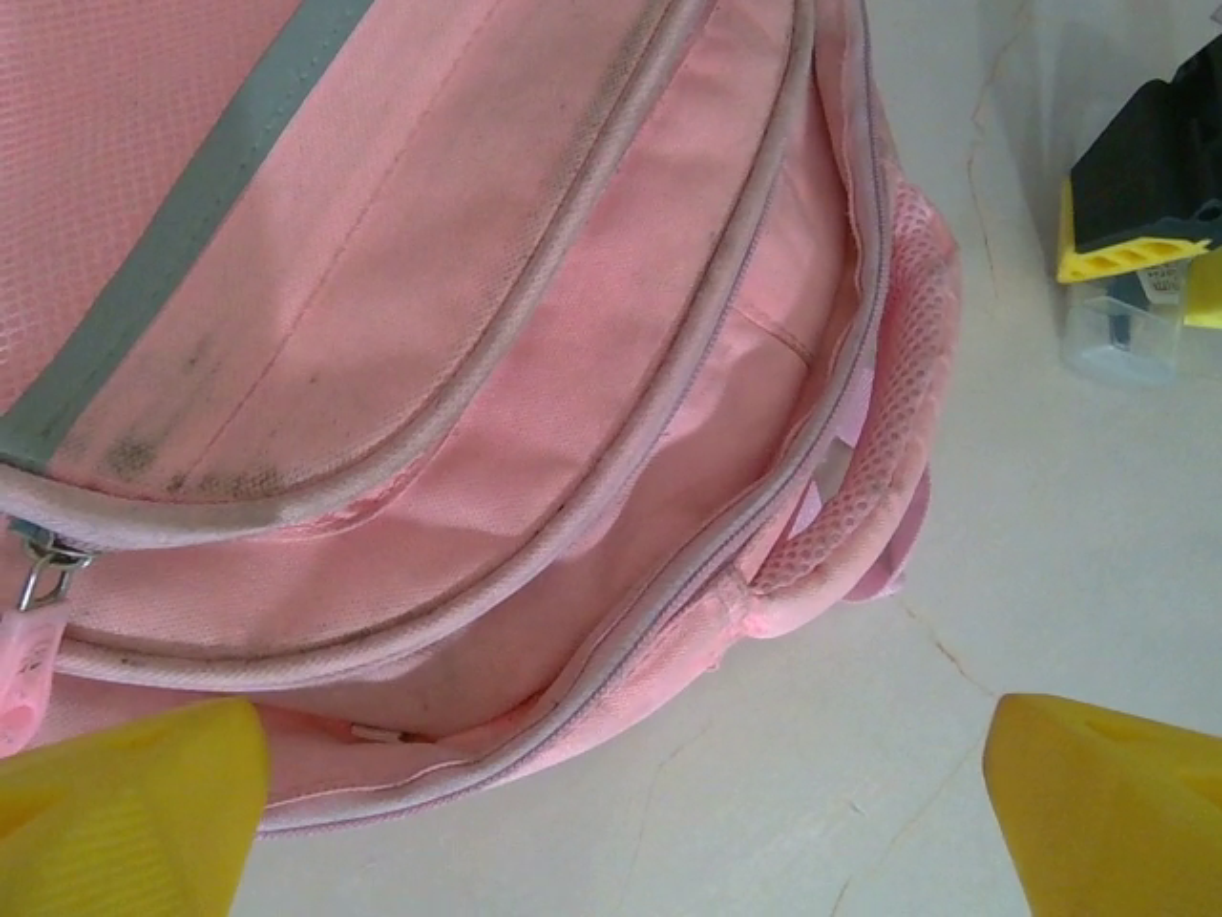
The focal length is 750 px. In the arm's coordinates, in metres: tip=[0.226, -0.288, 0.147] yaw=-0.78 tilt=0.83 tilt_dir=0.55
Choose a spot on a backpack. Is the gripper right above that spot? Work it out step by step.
Backpack: at (478, 344)
Where the gripper would land: (548, 727)
Gap right in the image ≈ -0.019 m
Gap up in the image ≈ 0.064 m
Image right, in the arm's axes = (cos(yaw), sin(yaw)) = (cos(-0.78), sin(-0.78)) = (0.711, -0.703)
Image up, in the arm's axes = (-sin(yaw), cos(yaw)) = (0.703, 0.711)
Move = gap right × image right + gap up × image up = -0.019 × (0.711, -0.703) + 0.064 × (0.703, 0.711) = (0.031, 0.059) m
New position = tip + move = (0.226, -0.288) + (0.031, 0.059) = (0.257, -0.229) m
Length of the move = √(0.031² + 0.059²) = 0.067 m
Lined up (within 0.02 m)? 0.067 ≥ 0.02, so no
